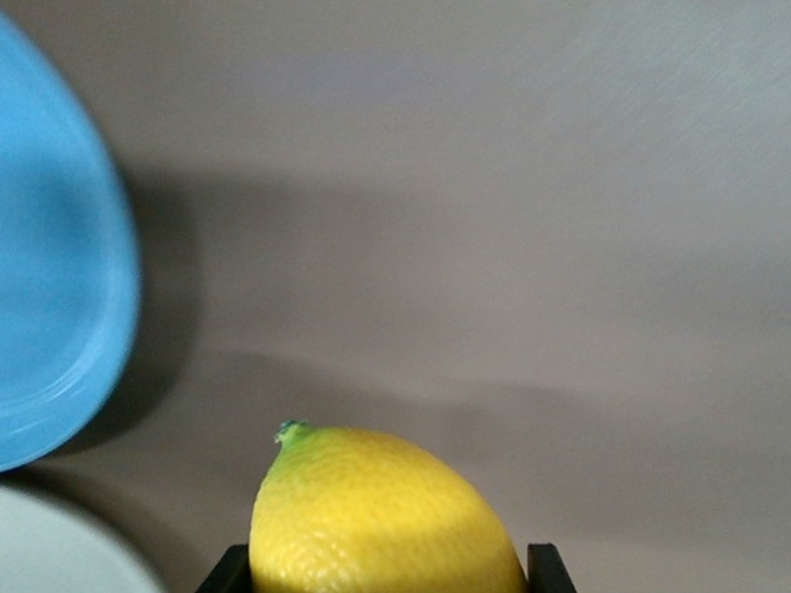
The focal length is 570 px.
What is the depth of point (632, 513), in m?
0.248
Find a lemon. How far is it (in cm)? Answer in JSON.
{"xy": [390, 579], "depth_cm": 12.1}
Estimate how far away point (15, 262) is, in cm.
21.4
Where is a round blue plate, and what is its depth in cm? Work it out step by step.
Location: (49, 252)
Opposite edges: (49, 66), (49, 451)
Apparent size = 451 - 66 = 385 px
Real size: about 14.5 cm
Distance = focal length * real size / apparent size = 570 * 14.5 / 385 = 21.5 cm
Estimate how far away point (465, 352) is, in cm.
22.5
